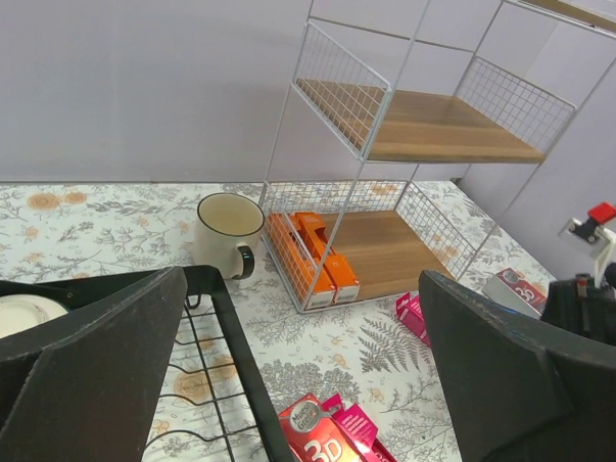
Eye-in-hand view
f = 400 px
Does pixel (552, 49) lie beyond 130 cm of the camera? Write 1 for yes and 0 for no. 0
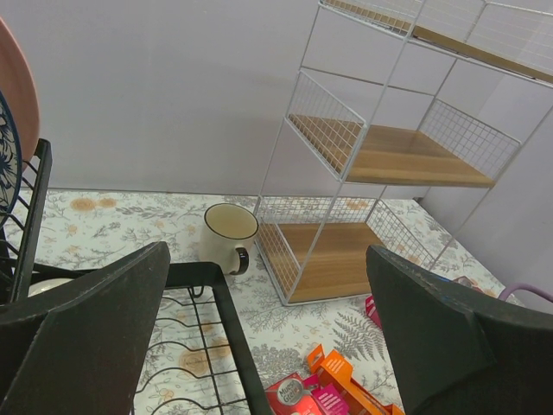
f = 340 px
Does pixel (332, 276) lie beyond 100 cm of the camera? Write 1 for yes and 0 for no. 0
